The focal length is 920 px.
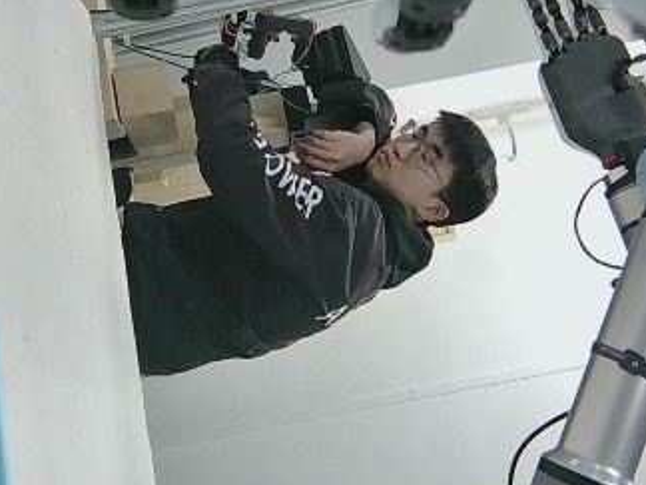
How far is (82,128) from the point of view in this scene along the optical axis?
1.269 metres

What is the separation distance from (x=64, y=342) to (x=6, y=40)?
1.039ft

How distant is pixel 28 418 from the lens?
0.781m

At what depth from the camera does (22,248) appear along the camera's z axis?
0.846 meters

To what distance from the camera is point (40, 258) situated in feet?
2.984

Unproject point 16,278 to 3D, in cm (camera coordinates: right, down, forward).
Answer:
(-27.4, 3.3, 81.4)

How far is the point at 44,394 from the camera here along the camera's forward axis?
2.772ft

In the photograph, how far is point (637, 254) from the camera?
38.09 inches

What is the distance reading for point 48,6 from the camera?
115.8 centimetres

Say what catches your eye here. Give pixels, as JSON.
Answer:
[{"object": "person", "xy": [286, 216]}]

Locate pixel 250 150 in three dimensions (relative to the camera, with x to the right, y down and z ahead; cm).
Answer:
(-11.7, -14.7, 146.6)

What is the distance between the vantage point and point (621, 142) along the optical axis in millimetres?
1029
